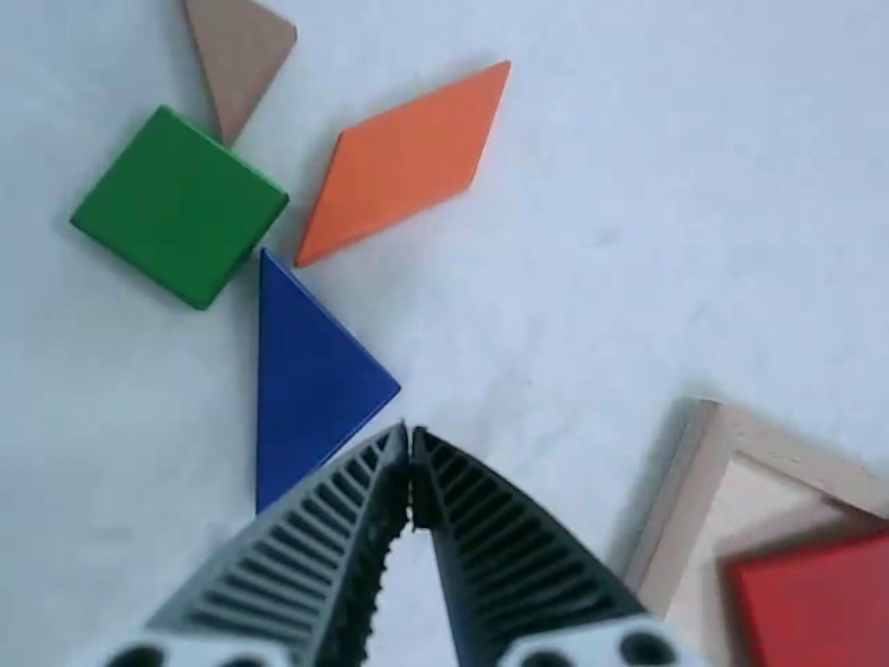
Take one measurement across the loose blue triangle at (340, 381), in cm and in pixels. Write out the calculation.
Real size ≈ 3.3 cm
Opposite edges: (257, 380), (397, 382)
Size in pixels = sqrt((397 - 257)^2 + (382 - 380)^2) = 140 px
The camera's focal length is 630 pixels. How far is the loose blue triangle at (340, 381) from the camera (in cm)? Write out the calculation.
Depth = focal length * real size / size in pixels = 630 * 3.3 / 140 = 14.8 cm
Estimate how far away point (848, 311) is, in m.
0.19
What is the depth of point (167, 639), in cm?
7.5
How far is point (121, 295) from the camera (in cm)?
15.4
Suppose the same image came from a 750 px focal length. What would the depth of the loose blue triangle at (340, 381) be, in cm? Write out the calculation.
Depth = focal length * real size / size in pixels = 750 * 3.3 / 140 = 17.7 cm
